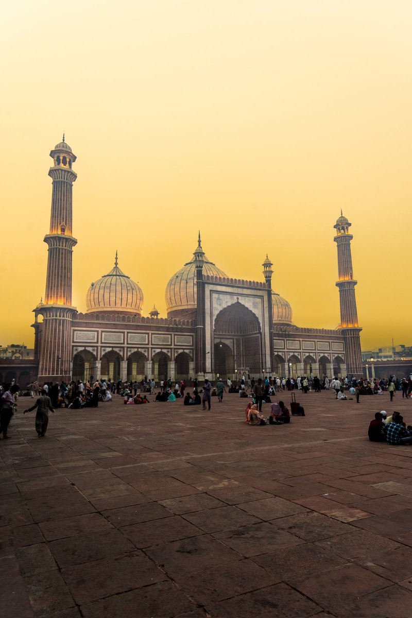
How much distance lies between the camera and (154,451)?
7172 millimetres

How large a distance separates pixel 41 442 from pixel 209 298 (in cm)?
3063

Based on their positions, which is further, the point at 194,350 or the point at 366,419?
the point at 194,350

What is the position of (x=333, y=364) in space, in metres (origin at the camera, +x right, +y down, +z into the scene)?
(14.54, 6.29, 48.31)

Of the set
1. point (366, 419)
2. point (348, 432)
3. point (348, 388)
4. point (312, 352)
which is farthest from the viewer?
point (312, 352)

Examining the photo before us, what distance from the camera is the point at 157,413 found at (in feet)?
46.4

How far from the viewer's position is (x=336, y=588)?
8.37 feet

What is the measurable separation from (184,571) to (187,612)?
1.56ft

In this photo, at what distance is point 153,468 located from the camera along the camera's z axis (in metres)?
5.89

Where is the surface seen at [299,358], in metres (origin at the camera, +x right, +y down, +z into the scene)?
(9.99, 5.26, 45.47)

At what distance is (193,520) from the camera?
3.79m

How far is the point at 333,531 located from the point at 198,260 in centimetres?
3809

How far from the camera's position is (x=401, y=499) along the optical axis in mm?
4273

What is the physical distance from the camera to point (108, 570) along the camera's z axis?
9.34 ft

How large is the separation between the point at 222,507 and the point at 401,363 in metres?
51.7

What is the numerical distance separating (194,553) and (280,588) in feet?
2.48

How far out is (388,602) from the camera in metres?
2.39

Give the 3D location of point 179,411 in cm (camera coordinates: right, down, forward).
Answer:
(-89, 353, 1460)

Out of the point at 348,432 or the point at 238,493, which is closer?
the point at 238,493

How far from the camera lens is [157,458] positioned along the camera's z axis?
6551 millimetres

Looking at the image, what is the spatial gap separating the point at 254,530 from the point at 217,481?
162cm

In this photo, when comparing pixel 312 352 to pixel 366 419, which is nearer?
pixel 366 419

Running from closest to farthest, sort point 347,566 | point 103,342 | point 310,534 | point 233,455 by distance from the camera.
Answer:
point 347,566, point 310,534, point 233,455, point 103,342
